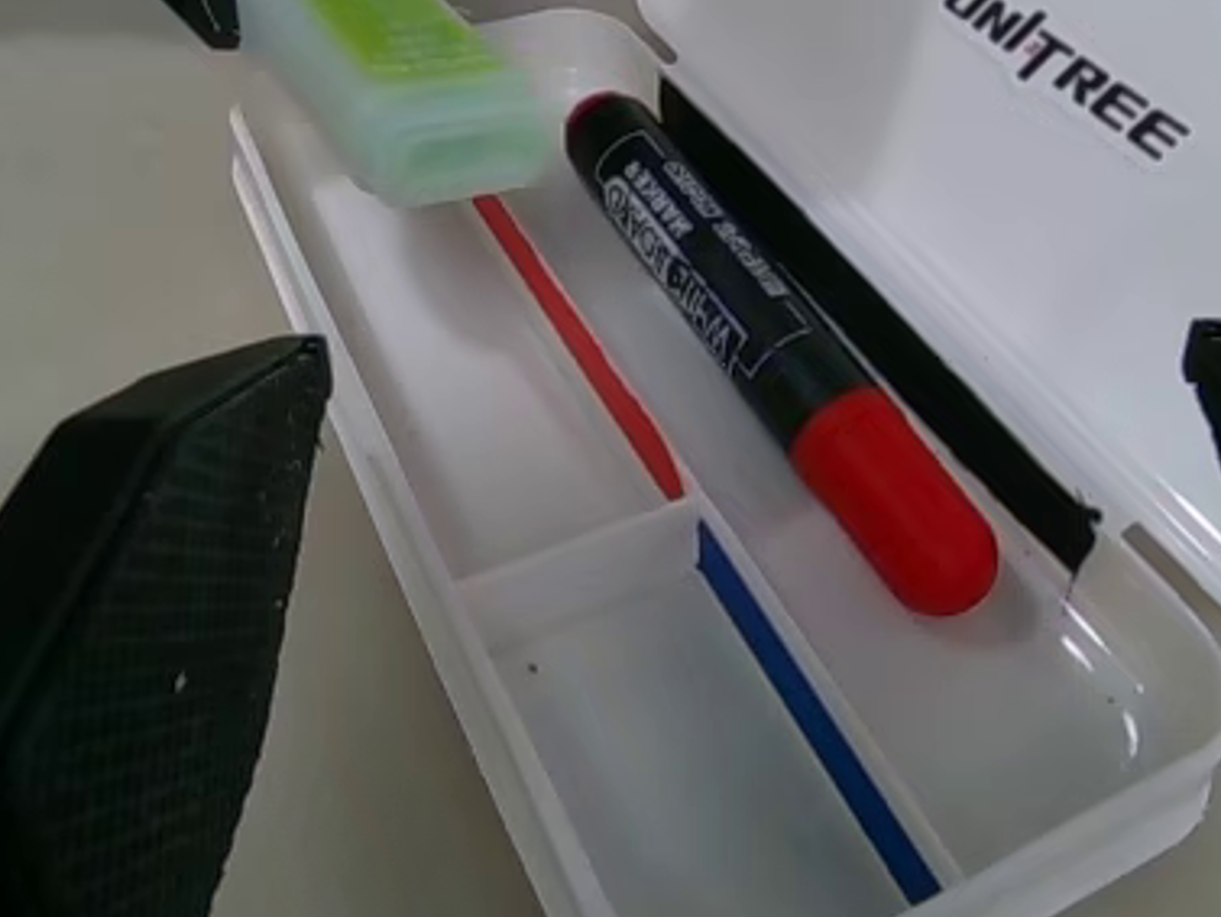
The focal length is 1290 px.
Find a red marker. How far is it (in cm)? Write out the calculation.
Pixel: (778, 387)
Endpoints: (736, 388), (821, 318)
Size in the image = sqrt((821 - 736)^2 + (388 - 318)^2) = 110 px
Actual size ≈ 1.3 cm
Distance from the camera = focal length * actual size / size in the image = 1290 * 1.3 / 110 = 15.2 cm
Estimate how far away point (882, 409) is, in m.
0.15
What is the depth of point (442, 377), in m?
0.17
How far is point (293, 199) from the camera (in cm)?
17.2
